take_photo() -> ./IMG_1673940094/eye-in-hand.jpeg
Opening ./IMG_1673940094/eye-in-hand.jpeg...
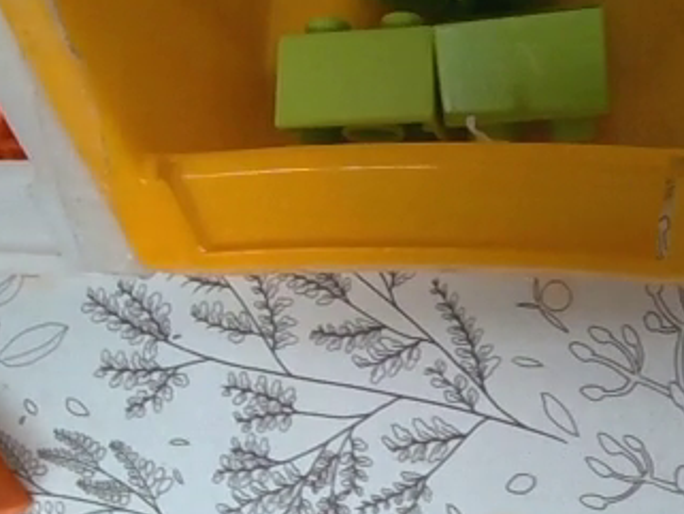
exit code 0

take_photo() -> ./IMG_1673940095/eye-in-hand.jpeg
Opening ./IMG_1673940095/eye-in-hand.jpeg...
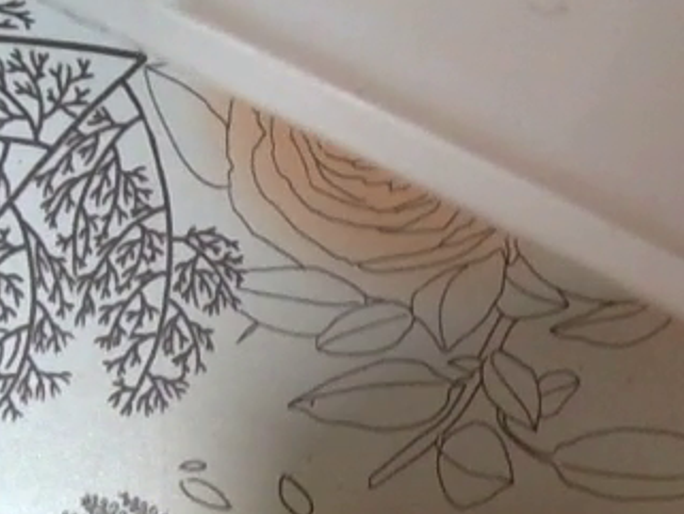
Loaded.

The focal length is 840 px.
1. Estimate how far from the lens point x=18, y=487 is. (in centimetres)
10.1 cm.
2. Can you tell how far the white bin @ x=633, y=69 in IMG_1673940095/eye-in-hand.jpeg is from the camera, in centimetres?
4.9 cm.
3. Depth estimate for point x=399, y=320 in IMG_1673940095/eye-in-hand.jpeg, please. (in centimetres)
9.3 cm.
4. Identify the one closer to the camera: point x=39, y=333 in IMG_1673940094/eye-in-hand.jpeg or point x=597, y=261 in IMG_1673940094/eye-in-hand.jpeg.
Point x=597, y=261 in IMG_1673940094/eye-in-hand.jpeg.
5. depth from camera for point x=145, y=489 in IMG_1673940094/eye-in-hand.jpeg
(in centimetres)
20.7 cm.
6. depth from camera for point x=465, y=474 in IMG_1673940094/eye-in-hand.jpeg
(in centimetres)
18.0 cm.
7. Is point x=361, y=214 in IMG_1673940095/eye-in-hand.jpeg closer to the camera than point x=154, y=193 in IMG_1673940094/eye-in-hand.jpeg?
Yes.
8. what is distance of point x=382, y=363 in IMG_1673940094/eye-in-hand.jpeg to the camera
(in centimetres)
19.0 cm.
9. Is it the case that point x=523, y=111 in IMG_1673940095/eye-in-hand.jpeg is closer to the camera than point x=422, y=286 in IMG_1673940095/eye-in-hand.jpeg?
Yes.
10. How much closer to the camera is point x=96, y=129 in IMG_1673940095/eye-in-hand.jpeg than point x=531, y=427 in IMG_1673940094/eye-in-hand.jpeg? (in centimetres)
7.8 cm.
